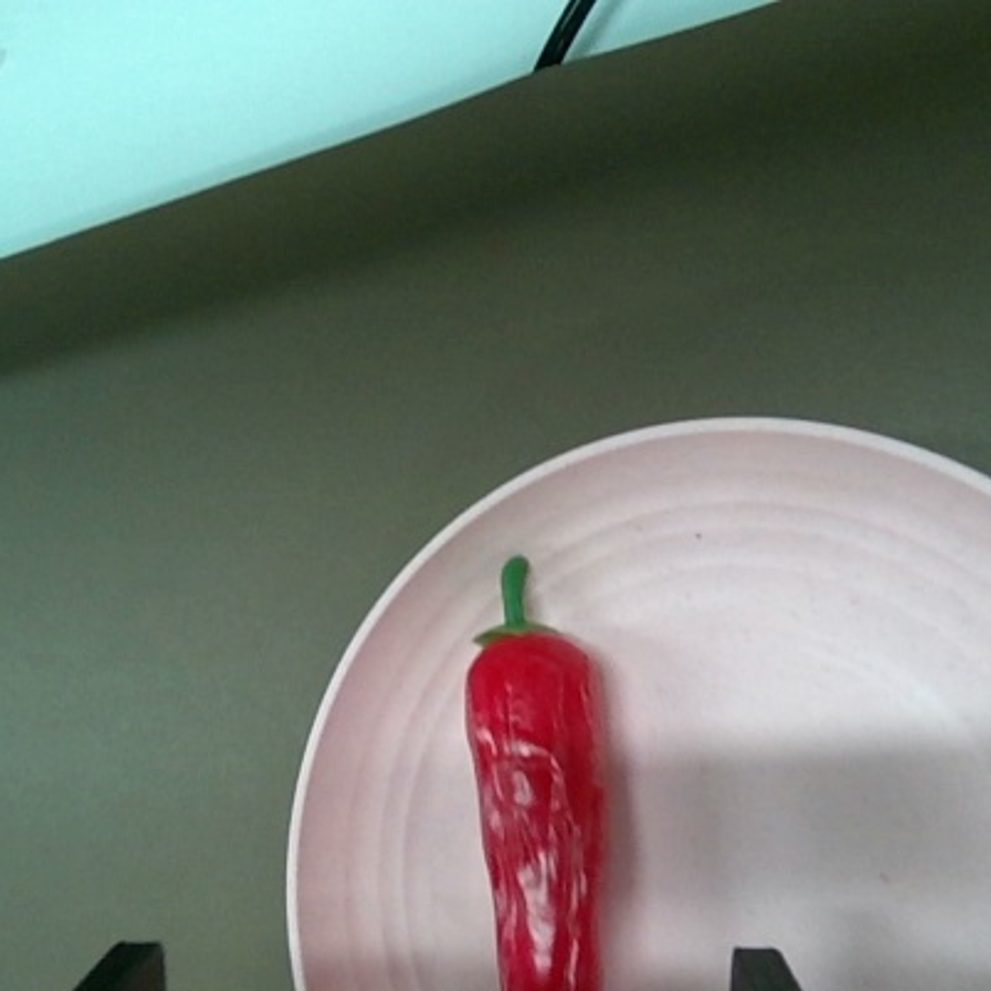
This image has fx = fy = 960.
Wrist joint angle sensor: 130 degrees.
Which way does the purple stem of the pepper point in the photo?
The stem is green, pointing upward.
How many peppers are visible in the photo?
There is one pepper visible.
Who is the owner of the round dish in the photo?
The photo does not allow me to tell who owns the dish.
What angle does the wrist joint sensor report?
130 degrees.
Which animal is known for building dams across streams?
The beaver.
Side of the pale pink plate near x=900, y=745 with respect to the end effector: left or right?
Right.
